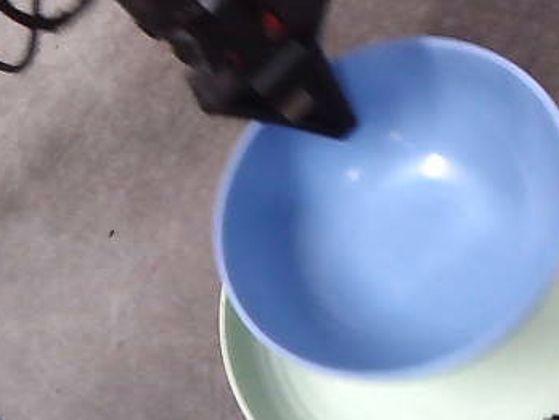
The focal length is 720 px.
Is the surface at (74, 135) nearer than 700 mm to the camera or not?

yes

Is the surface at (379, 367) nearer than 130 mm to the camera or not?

no

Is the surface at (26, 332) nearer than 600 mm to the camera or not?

yes

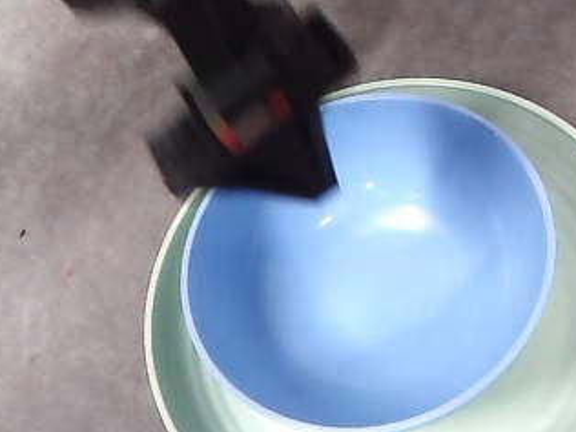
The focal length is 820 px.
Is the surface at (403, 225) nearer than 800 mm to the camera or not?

yes

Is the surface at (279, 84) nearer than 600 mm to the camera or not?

yes

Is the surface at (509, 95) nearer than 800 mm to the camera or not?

yes

